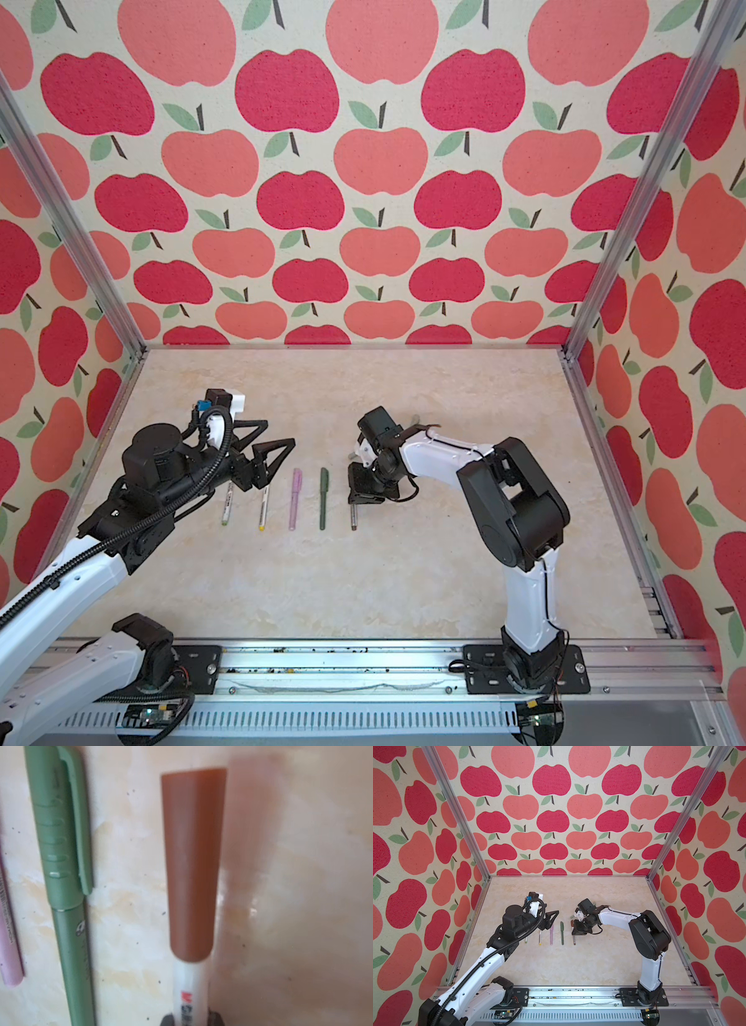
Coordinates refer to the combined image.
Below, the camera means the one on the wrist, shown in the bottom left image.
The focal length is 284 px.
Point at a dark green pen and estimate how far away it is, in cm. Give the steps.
Pixel: (65, 870)
Opposite edges: (46, 888), (92, 881)
Span in pixels = sqrt((92 - 46)^2 + (888 - 881)^2) = 47 px
Actual span ≈ 1.7 cm
Depth = focal length * actual span / span in pixels = 284 * 1.7 / 47 = 10.3 cm
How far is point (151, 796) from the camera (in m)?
0.08
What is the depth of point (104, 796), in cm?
9.2
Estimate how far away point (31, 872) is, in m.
0.13
